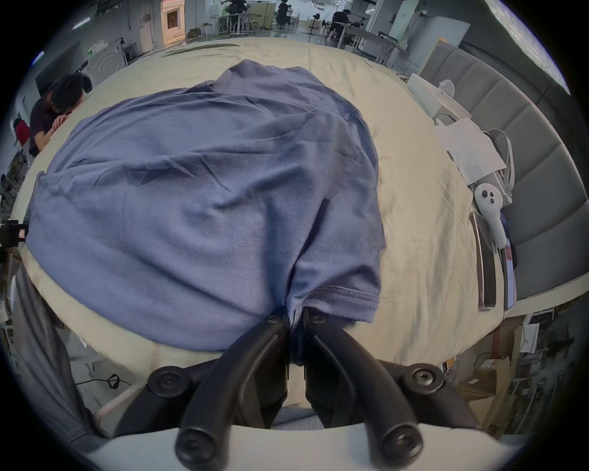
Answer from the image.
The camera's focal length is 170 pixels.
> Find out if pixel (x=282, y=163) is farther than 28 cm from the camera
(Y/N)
N
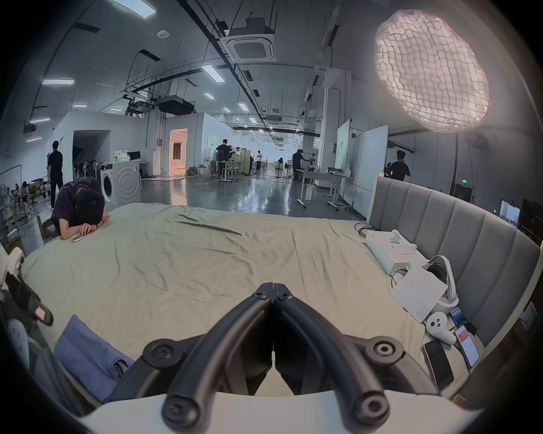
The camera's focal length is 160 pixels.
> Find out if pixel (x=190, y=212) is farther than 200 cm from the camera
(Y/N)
N
